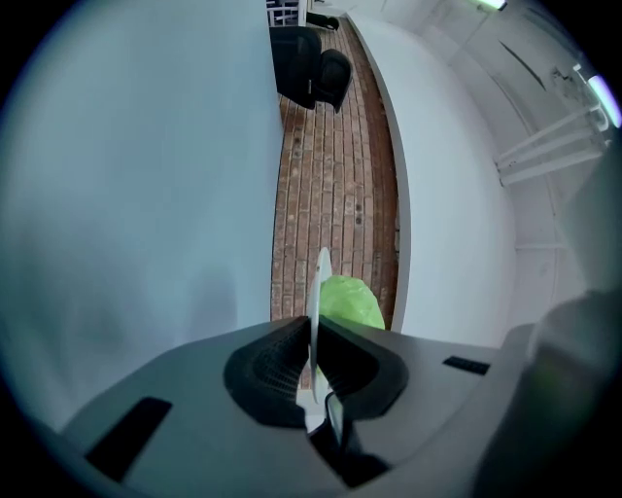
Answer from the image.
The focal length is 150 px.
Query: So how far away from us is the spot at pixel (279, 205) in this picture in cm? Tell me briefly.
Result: 70.2 centimeters or so.
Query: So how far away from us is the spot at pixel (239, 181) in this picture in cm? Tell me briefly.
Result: 30.7 centimeters or so.
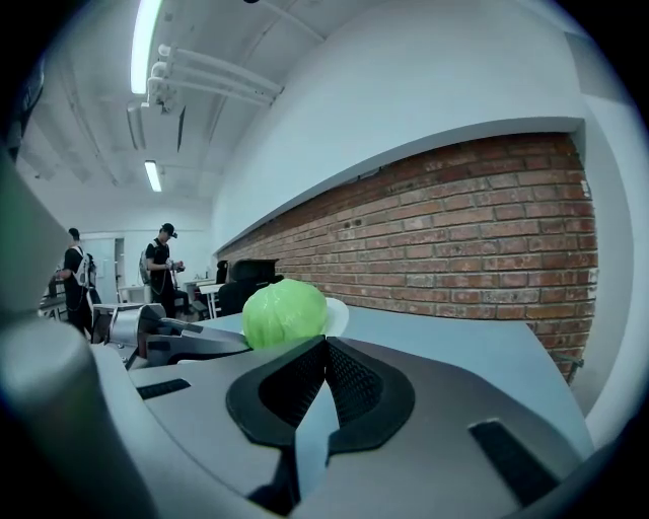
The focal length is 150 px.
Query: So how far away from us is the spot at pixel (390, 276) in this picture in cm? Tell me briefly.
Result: 64.0 centimeters or so.
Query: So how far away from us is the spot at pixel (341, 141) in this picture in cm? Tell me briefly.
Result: 62.0 centimeters or so.
